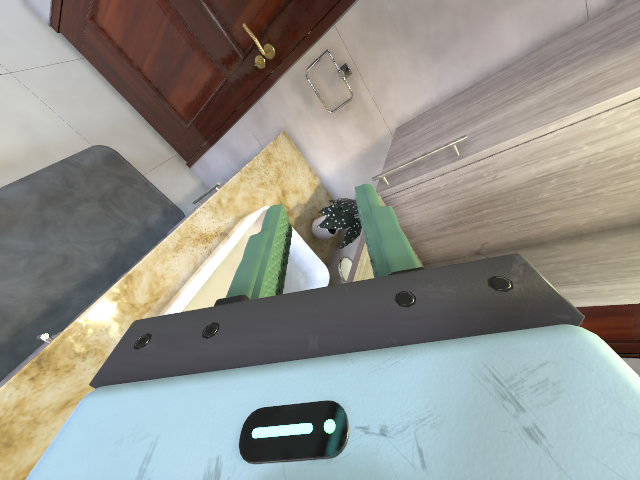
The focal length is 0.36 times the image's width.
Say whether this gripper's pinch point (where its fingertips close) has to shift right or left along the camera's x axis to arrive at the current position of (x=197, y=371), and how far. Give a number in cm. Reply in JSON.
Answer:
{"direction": "left", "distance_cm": 2.9}

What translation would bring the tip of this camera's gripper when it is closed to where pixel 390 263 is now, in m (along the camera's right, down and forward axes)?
(0.023, 0.027, -0.066)

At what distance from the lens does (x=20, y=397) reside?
0.448 metres

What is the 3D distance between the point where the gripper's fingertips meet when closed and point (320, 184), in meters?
1.218

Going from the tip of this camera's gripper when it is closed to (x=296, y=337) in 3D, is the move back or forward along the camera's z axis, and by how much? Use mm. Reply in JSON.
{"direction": "back", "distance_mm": 94}

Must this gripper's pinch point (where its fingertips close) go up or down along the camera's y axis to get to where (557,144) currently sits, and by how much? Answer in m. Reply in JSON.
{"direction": "up", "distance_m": 0.167}

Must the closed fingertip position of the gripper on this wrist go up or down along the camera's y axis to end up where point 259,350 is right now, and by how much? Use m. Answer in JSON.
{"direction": "down", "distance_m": 0.044}

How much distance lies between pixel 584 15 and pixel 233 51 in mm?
1177

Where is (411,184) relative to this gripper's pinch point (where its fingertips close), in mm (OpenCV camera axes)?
(235, -124, 489)

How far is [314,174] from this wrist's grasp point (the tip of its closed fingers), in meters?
1.212

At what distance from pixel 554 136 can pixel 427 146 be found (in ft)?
0.947

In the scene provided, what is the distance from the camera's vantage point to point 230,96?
1.202 m

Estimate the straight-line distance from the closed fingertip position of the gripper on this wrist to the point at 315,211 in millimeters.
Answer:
1100

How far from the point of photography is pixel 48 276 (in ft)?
3.392

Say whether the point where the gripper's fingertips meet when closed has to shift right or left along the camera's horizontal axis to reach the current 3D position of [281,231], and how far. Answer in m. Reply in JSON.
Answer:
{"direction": "left", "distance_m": 0.022}

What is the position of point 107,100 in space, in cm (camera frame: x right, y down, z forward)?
(-117.1, -76.8, 136.9)

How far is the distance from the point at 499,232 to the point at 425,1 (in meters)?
0.744

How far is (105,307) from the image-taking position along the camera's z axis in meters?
0.564

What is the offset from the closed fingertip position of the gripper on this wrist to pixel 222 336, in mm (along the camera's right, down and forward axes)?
(-26, 43, -88)

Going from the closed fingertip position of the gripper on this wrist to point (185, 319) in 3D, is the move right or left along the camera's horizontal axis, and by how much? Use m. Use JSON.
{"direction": "left", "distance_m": 0.040}
